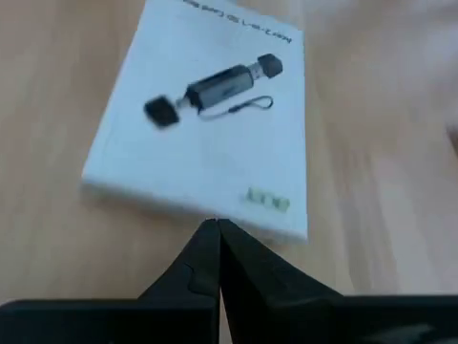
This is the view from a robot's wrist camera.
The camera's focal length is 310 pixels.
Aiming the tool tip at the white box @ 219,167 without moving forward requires 3 mm to the right and 18 mm up.
